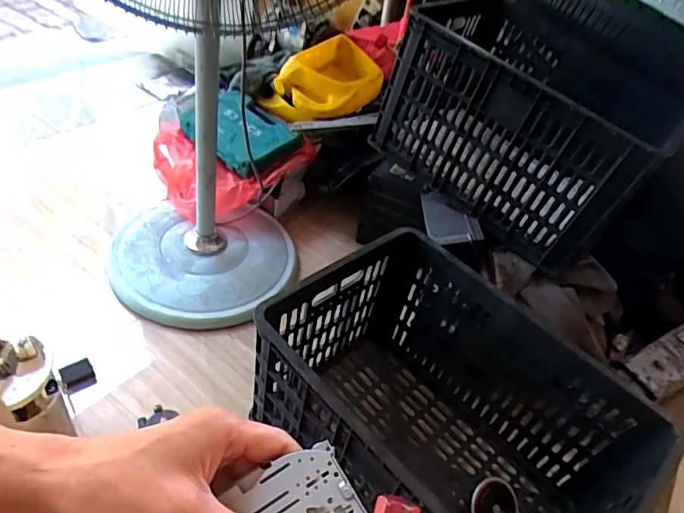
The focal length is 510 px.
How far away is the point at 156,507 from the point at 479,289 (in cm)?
65.8

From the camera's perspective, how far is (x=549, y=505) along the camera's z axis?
0.83 meters

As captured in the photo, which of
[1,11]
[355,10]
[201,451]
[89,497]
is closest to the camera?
[89,497]

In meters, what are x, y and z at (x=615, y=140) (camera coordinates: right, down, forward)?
(0.395, -0.167, 0.746)

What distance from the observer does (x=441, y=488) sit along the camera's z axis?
80.4 centimetres

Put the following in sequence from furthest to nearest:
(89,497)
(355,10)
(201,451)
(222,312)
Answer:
(355,10) → (222,312) → (201,451) → (89,497)

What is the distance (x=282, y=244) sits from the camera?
1121mm

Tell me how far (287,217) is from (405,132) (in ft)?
1.27

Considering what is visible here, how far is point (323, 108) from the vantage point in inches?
44.47

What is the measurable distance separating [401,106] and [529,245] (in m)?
0.34

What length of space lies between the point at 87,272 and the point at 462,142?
2.622 ft

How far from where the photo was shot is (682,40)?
2.533 feet

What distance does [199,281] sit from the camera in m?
0.99

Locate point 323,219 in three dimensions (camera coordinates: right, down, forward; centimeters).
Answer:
(-4.6, -9.1, 123.6)

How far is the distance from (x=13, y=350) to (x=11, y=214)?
551 millimetres

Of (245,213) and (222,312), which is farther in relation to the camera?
(245,213)

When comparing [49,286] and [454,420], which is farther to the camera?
[49,286]

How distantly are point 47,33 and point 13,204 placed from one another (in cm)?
93.2

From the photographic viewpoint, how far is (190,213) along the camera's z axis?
1.06 meters

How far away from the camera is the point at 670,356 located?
0.97 metres

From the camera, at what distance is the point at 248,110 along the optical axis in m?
1.15

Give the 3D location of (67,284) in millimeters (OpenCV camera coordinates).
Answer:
(-561, 57, 1013)

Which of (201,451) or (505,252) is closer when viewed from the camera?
(201,451)
